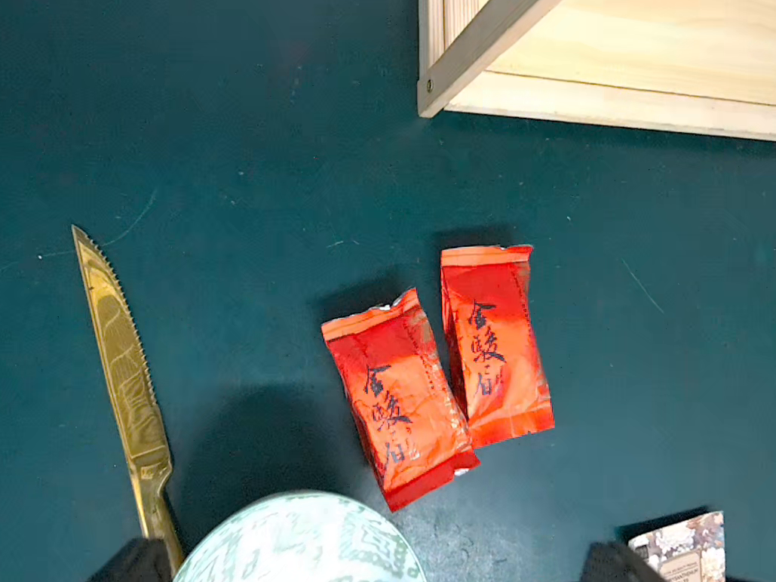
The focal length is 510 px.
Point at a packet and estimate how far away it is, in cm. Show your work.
Pixel: (378, 342)
Opposite edges: (368, 310), (433, 489)
Apparent size = √((433 - 368)² + (489 - 310)²) = 190 px
Real size ≈ 9.3 cm
Distance from the camera = focal length × real size / apparent size = 510 × 9.3 / 190 = 25.0 cm
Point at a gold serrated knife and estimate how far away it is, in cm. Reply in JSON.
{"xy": [122, 354], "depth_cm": 24.5}
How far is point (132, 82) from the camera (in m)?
0.25
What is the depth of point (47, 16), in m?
0.24
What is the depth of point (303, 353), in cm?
27.0
